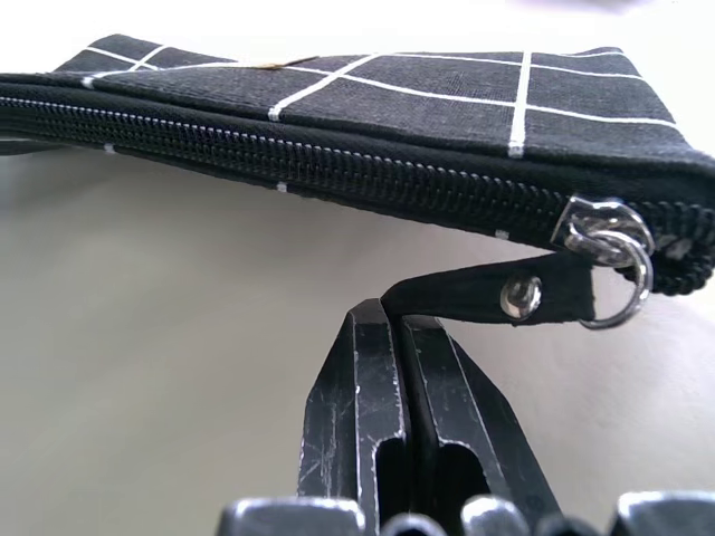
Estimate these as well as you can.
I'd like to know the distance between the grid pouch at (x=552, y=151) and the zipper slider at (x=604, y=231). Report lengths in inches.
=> approx. 0.5 in
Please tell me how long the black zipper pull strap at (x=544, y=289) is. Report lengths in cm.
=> approx. 3.6 cm
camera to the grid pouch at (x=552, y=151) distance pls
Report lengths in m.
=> approx. 0.065 m
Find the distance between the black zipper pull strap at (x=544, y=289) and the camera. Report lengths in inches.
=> approx. 2.7 in
